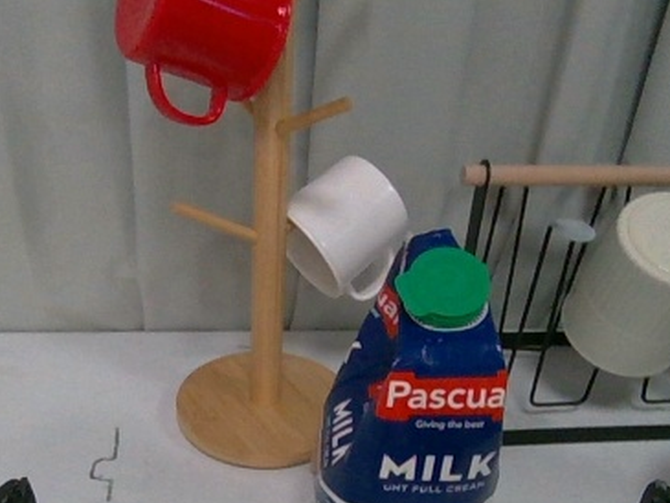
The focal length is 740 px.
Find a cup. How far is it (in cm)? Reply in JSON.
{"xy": [202, 17], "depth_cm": 34.5}
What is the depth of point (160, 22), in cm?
34.2
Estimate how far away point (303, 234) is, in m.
0.466
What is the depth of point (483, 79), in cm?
50.5
